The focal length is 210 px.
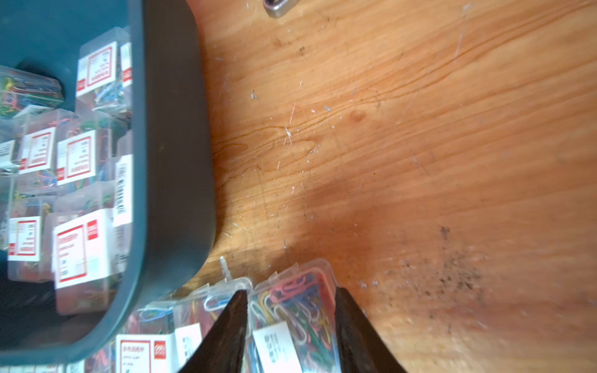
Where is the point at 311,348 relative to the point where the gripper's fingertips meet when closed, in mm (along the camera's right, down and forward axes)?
(9, 25, 7)

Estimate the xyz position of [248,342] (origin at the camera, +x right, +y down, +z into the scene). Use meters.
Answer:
(-0.023, 0.079, 0.111)

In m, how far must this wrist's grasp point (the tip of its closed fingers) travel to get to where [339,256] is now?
0.045

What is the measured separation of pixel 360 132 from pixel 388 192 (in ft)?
0.128

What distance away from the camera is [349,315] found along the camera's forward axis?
0.259 ft

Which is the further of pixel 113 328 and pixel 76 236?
pixel 76 236

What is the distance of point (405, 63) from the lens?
0.130 m

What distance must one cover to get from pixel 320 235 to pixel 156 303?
12.1 centimetres

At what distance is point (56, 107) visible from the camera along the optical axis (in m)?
0.244

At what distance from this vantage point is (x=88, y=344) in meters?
0.085

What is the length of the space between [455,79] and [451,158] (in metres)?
0.043

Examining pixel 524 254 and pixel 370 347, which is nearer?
pixel 370 347

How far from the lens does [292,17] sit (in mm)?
160

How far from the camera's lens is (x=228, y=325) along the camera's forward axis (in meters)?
0.073

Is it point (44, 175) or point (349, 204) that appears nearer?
point (349, 204)

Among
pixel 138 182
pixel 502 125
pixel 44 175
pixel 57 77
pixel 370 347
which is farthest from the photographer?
pixel 57 77

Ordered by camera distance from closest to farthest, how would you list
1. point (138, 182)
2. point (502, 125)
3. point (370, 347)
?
point (370, 347)
point (138, 182)
point (502, 125)

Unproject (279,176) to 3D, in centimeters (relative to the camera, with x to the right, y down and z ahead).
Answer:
(-0.9, -0.4, 14.8)

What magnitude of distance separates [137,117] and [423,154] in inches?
5.78

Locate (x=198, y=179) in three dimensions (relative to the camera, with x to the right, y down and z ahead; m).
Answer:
(-0.058, -0.002, 0.128)

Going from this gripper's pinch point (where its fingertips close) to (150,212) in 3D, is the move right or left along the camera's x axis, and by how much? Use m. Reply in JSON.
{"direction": "left", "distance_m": 0.059}

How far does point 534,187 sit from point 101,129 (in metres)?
0.289

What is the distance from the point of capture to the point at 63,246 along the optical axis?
0.130 m

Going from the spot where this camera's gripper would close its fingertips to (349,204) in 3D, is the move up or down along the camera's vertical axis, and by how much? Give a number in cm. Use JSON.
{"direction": "up", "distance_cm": 3.8}

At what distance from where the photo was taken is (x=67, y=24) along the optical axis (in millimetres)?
190

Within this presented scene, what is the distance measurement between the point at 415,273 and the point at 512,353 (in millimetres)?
49

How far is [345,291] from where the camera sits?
0.308 ft
